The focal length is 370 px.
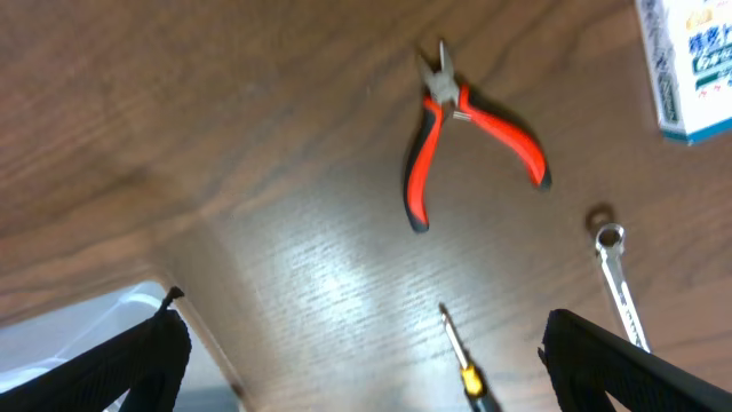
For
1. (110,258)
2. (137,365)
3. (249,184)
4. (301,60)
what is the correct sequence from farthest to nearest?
(110,258), (249,184), (301,60), (137,365)

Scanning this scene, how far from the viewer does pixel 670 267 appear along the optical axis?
251mm

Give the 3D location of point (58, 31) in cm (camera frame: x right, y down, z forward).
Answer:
(-16.7, -9.5, 20.3)

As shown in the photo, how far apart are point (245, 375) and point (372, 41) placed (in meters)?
0.261

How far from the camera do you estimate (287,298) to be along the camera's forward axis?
10.41 inches

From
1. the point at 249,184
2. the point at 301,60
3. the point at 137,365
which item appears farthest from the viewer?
the point at 249,184

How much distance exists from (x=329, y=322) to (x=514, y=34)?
0.219 m

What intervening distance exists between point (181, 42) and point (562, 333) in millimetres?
223

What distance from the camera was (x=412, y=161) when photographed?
0.218 m

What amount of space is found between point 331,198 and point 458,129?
0.088 m

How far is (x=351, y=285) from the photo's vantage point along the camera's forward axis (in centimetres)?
26.0

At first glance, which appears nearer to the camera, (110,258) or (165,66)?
(165,66)

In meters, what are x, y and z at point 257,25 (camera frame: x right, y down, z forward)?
(-0.057, -0.097, 0.200)

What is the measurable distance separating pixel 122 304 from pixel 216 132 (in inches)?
6.04

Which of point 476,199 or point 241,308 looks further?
point 241,308

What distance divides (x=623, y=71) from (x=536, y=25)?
57 mm

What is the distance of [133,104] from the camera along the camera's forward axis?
217 mm

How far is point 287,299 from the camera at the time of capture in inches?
10.43

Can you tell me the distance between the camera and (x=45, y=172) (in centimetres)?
23.3

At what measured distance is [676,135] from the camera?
20.6cm

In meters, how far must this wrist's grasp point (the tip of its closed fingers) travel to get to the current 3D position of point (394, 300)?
0.174

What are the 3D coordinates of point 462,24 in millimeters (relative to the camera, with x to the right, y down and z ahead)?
(54, -97, 199)

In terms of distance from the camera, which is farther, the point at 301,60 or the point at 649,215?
the point at 649,215

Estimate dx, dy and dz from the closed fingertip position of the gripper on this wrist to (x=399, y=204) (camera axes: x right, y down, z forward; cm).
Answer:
(2.4, -3.5, 14.2)

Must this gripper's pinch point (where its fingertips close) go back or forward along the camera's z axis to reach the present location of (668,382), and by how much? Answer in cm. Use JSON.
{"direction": "back", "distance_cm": 3.4}

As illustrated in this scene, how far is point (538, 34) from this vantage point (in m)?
0.200

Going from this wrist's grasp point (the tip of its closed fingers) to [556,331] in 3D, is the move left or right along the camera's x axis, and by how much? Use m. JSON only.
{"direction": "right", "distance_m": 0.047}
